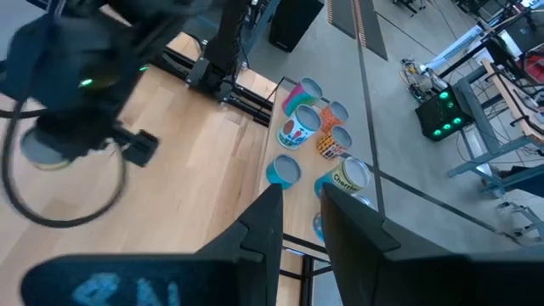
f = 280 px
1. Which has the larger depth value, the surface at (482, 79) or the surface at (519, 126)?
the surface at (482, 79)
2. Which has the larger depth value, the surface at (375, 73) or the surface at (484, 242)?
the surface at (375, 73)
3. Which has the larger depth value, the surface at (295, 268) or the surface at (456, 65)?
the surface at (456, 65)
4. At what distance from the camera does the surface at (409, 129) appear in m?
3.39 m
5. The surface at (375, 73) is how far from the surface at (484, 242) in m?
2.38 m
